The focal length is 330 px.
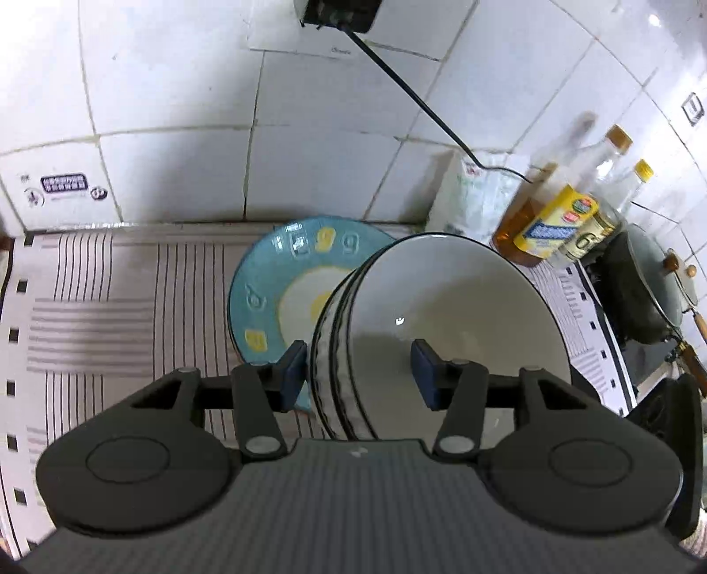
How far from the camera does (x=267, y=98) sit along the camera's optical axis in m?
0.245

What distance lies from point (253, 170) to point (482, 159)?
9.74 inches

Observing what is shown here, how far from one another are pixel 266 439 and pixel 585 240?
0.544m

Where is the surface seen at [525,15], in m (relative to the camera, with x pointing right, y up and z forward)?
(0.152, 0.230, 0.193)

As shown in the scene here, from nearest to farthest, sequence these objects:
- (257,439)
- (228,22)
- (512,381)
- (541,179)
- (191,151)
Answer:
(257,439), (512,381), (228,22), (191,151), (541,179)

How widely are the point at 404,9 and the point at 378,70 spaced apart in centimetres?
6.2

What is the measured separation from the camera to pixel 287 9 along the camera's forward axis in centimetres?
17.4

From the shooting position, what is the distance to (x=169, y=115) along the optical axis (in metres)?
0.229

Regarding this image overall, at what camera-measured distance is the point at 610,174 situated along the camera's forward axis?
320mm

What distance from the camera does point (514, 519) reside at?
1.53 inches

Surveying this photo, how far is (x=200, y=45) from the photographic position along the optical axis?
0.184 meters

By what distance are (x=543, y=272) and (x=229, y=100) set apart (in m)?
0.505

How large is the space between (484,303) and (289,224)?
214mm

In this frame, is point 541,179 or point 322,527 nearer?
point 322,527

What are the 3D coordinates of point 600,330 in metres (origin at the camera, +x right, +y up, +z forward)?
(0.444, -0.100, 0.466)

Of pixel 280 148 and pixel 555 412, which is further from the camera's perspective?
pixel 280 148

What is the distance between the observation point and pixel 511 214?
18.04 inches

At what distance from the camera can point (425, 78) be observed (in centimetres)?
25.4

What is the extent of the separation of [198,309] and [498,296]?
0.877 feet

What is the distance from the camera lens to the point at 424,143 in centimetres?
32.7

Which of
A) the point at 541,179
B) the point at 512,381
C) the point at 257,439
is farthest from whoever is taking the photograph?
the point at 541,179

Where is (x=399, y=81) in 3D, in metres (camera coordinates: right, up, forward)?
(0.039, 0.166, 0.245)

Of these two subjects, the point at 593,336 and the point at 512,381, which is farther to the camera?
the point at 593,336
